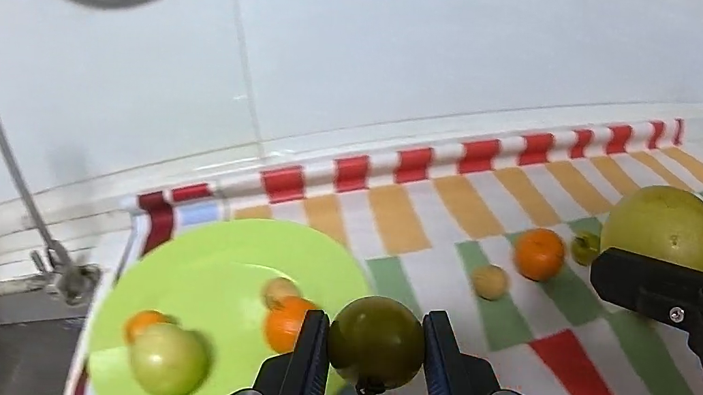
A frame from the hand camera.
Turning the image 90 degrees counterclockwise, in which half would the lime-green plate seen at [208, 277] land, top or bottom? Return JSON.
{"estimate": "bottom"}

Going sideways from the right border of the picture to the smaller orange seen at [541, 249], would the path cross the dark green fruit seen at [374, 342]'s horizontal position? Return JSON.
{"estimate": "no"}

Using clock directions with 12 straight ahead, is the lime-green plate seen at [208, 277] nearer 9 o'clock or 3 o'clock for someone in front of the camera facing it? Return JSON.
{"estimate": "3 o'clock"}

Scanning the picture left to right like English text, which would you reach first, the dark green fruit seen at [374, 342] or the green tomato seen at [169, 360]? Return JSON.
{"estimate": "the green tomato"}

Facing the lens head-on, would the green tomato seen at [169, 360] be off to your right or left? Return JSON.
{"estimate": "right"}

